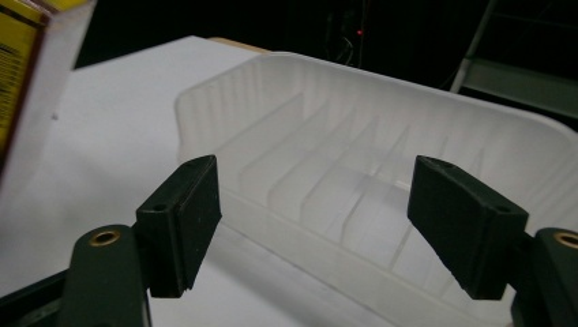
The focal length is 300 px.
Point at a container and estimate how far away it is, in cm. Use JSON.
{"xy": [315, 128], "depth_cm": 25.3}
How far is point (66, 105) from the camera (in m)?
0.369
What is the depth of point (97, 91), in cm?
40.0
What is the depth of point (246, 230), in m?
0.210
